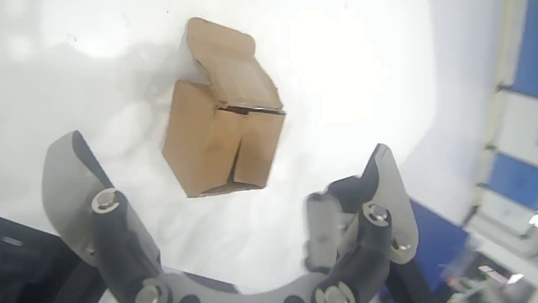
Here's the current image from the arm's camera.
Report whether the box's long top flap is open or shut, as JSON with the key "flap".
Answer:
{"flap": "open"}
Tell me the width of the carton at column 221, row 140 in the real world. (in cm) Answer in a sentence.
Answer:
The breadth of the carton at column 221, row 140 is about 10.7 cm.
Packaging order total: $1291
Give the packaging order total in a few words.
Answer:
It is $1291
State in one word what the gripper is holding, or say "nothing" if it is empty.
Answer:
Nothing
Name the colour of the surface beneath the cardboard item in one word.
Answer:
White
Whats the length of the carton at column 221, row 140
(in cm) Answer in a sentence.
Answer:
The estimate for the length of the carton at column 221, row 140 is 16.7 cm.
